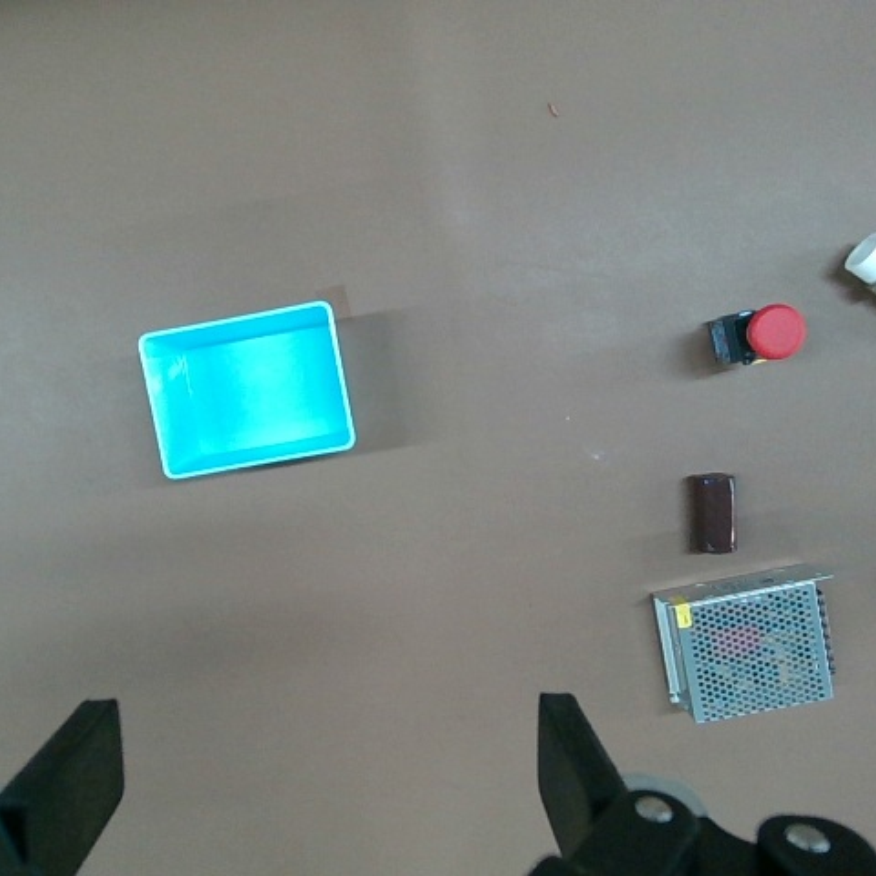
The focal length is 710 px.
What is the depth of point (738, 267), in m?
0.556
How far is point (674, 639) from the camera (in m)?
0.561
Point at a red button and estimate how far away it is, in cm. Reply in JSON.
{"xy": [776, 333], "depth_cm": 48.6}
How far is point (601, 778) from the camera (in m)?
0.116
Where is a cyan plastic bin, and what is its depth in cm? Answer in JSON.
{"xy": [249, 391], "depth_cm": 58.0}
